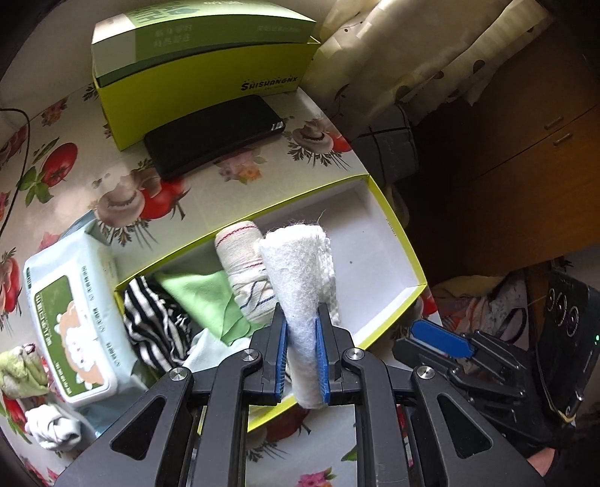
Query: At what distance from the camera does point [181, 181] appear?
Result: About 209 millimeters
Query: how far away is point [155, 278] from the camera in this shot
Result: About 160 millimeters
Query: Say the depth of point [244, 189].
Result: About 231 millimeters
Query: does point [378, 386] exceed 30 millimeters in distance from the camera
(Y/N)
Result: Y
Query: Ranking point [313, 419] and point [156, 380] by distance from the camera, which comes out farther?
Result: Point [313, 419]
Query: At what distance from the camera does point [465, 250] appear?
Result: About 791 millimeters
